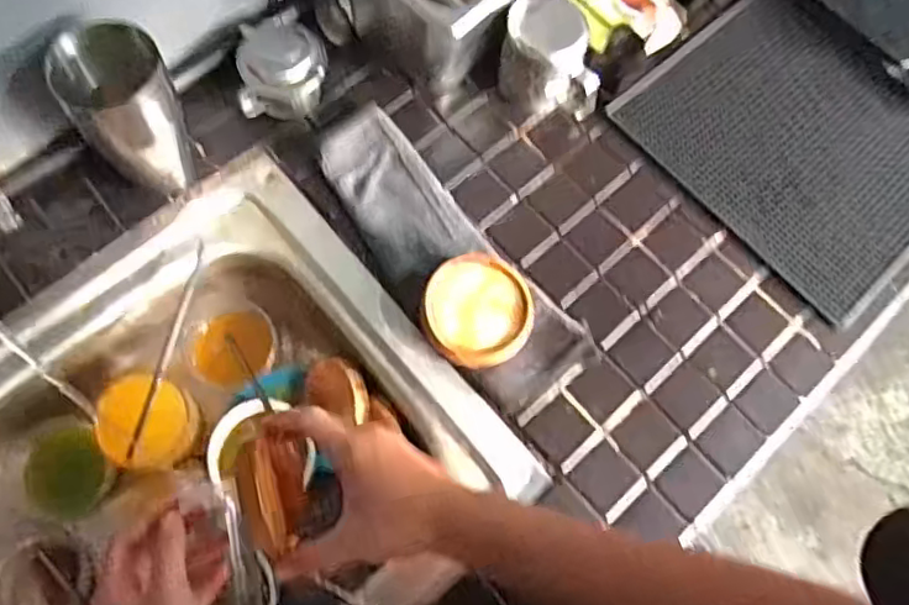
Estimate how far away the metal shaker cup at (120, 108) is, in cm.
61.7
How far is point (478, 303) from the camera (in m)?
0.605
